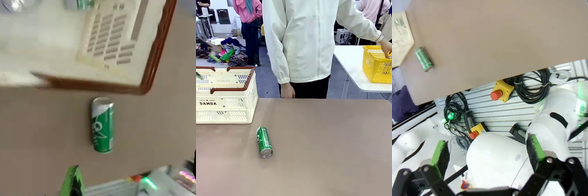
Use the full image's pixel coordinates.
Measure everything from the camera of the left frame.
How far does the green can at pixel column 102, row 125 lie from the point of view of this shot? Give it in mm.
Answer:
466 mm
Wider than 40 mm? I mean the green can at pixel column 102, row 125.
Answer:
Yes
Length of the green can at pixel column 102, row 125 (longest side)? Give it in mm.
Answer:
139 mm
